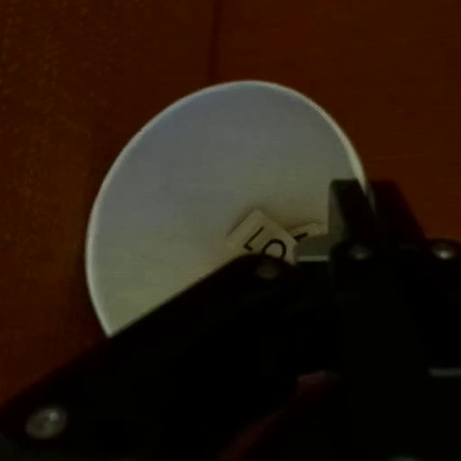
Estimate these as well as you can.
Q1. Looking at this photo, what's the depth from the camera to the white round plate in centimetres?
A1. 19 centimetres.

